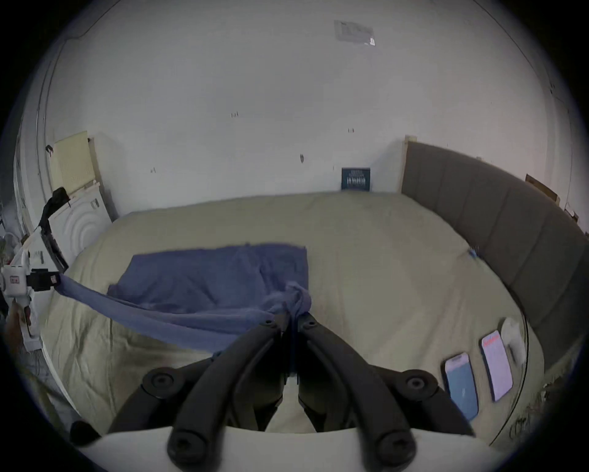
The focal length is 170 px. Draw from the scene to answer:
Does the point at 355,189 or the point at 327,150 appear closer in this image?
the point at 327,150

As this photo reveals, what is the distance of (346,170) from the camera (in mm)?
910

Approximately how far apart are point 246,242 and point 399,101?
1088 mm

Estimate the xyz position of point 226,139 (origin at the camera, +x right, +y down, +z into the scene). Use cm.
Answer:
(-36.4, -52.1, 79.9)

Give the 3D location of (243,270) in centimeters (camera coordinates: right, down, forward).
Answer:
(-12.1, 8.0, 39.7)

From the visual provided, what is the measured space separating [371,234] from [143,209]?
58.23 inches

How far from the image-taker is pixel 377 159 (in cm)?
87.0

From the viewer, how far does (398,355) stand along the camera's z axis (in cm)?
21.8

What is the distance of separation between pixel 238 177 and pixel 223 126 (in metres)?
0.299

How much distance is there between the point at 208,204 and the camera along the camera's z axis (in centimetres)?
89.8

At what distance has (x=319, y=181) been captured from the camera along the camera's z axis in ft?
3.100

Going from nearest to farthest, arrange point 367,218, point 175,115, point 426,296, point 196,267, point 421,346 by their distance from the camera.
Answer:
point 421,346 < point 426,296 < point 196,267 < point 367,218 < point 175,115

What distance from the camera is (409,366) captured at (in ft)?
0.644

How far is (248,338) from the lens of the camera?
72 millimetres

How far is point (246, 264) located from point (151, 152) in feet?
3.510

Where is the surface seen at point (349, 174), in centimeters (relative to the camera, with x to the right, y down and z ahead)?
(30.9, -35.2, 91.9)

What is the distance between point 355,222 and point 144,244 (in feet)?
2.815

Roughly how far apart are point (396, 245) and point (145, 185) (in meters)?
1.461

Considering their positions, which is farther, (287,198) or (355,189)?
(355,189)

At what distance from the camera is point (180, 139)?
0.768 m

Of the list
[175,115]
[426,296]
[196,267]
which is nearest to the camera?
[426,296]

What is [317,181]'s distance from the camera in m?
0.947

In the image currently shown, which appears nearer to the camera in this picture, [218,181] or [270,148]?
[270,148]
